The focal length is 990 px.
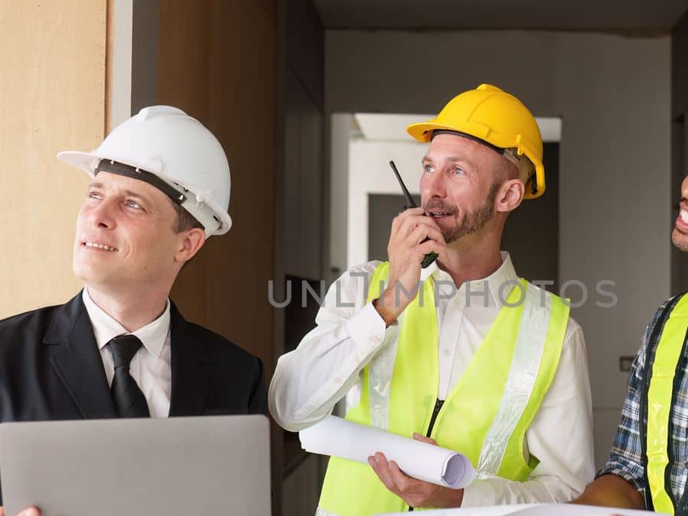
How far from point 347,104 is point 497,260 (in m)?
3.80

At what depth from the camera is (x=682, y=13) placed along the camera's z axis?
550cm

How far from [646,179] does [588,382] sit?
398 cm

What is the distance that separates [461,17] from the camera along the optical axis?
18.6 feet

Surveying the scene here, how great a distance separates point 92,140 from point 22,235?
27cm

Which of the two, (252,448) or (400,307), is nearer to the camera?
(252,448)

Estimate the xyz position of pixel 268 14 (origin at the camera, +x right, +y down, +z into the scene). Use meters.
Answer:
(-0.30, -1.00, 4.18)

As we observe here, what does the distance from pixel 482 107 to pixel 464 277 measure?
0.38 meters

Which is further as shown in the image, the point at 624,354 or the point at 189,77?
the point at 624,354

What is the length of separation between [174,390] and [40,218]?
93 centimetres

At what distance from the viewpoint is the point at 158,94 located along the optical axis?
2588 millimetres

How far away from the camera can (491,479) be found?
1925mm

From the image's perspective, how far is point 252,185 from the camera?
12.3 ft

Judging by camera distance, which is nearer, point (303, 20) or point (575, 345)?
point (575, 345)

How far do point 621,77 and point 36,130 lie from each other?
429cm

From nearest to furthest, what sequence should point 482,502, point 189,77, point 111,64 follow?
point 482,502 → point 111,64 → point 189,77

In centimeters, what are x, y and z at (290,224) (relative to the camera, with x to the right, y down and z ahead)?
(-24, -15, 459)

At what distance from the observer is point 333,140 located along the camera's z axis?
607 centimetres

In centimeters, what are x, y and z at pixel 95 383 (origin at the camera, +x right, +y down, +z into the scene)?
(-37, 19, 151)

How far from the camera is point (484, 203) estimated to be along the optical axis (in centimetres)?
216

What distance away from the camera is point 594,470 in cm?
208

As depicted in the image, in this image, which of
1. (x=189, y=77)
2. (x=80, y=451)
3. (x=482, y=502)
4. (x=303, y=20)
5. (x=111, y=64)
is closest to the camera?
(x=80, y=451)

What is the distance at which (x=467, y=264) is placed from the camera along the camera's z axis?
218cm
